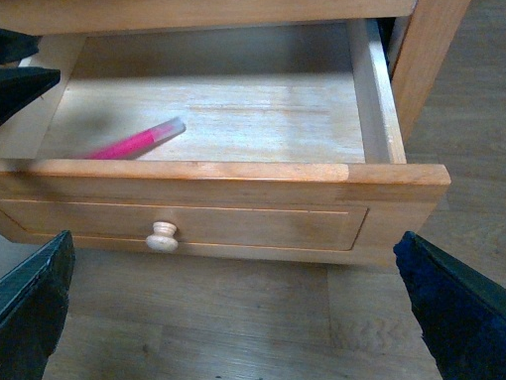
The side-to-side move that centers the gripper on the drawer at (287, 168) is five centimetres right.
In this image, the round pale wooden knob at (161, 241) sits on the gripper's left.
Relative to the end effector, the pink marker at (152, 137) falls on the left.
As shown by the wrist cam, the gripper reaches the round pale wooden knob at (161, 241) in aim by moving down.
